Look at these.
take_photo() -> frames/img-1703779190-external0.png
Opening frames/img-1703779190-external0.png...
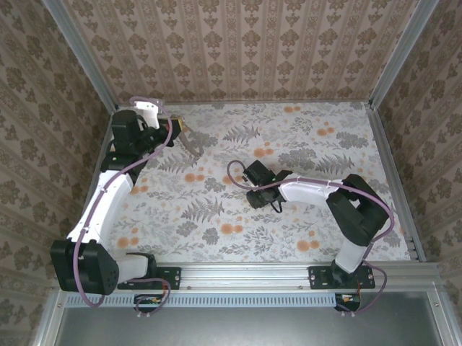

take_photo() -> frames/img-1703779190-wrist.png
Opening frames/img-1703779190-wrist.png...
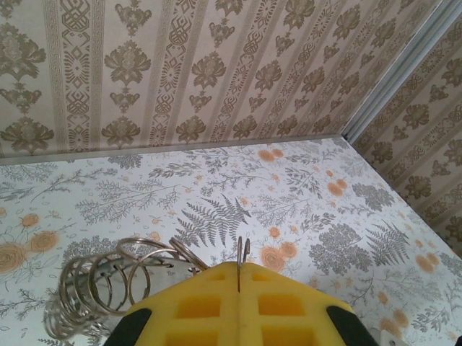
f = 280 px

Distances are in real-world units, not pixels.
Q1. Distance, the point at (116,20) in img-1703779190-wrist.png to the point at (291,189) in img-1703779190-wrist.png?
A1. Around 0.44 meters.

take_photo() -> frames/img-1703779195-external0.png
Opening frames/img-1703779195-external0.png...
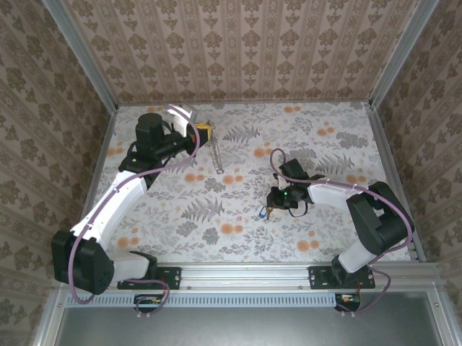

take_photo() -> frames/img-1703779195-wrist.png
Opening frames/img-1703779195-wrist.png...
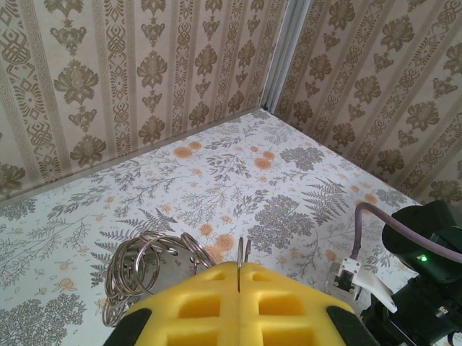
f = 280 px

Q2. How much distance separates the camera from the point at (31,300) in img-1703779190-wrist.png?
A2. Around 0.32 meters.

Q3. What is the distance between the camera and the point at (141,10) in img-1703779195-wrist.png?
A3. Around 0.46 meters.

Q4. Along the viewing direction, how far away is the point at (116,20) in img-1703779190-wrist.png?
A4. Around 0.38 meters.

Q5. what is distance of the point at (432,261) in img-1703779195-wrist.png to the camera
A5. Around 0.26 meters.

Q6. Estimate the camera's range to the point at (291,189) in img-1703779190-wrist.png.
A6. Around 0.61 meters.

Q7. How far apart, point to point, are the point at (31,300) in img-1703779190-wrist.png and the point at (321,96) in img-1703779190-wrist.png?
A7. Around 0.70 meters.

